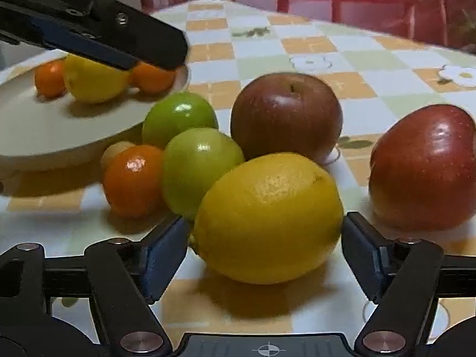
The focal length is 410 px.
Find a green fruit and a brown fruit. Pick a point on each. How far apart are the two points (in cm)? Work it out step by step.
Green fruit: pixel (198, 156), depth ≈ 19.9 cm
Brown fruit: pixel (284, 111), depth ≈ 21.5 cm
Offset in the image plane ≈ 4.8 cm
Depth offset = 21.5 − 19.9 = 1.6 cm
Distance = √(offset in the image plane² + depth offset²) = √(4.8² + 1.6²) = 5.1 cm
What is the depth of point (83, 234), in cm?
20.8
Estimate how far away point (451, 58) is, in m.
0.41
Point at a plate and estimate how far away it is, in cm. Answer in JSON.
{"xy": [20, 131], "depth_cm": 30.1}
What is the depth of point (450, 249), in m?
0.18
